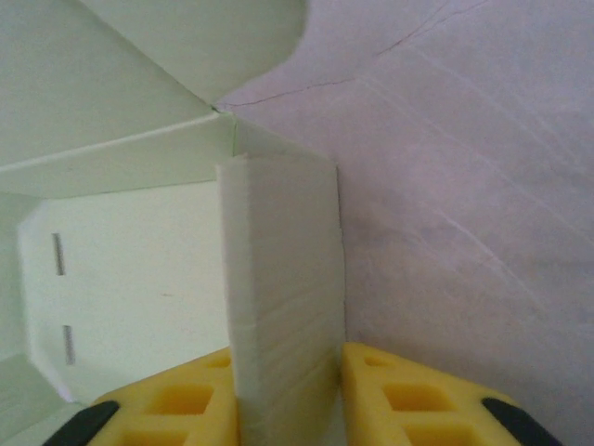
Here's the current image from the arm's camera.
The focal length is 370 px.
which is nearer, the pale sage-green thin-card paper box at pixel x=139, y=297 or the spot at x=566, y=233 the spot at x=566, y=233
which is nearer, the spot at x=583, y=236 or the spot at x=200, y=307 the spot at x=583, y=236
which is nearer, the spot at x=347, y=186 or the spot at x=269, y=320 the spot at x=269, y=320
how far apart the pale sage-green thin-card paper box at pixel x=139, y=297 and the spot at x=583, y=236 138 millimetres
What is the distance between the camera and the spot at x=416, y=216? 86 millimetres
